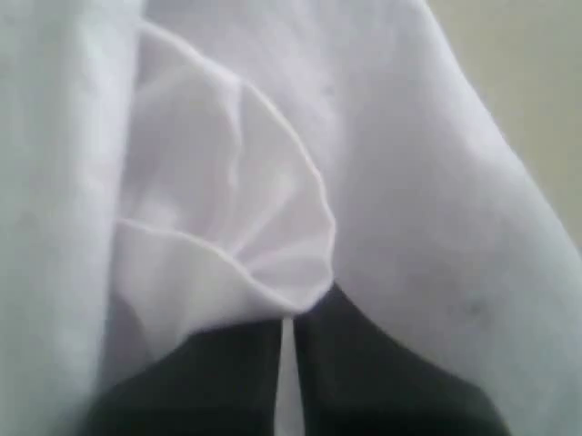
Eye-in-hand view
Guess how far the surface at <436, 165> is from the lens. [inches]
6.5 in
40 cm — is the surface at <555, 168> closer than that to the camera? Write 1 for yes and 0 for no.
1
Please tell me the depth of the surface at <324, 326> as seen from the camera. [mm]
86 mm
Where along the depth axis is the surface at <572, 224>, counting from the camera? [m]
0.196 m
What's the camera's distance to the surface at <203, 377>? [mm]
67 mm
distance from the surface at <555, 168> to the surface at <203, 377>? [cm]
18.3 cm
